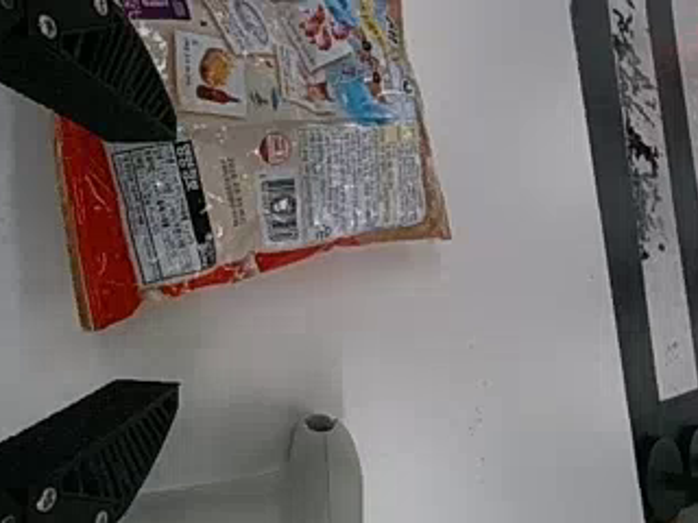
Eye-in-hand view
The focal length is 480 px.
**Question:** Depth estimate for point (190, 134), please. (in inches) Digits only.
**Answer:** 8.2

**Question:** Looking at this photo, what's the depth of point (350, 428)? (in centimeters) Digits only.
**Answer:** 29.3

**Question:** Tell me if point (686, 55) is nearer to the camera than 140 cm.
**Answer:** no

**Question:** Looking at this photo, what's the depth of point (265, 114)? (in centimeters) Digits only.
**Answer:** 22.8

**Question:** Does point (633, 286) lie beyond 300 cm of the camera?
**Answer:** no

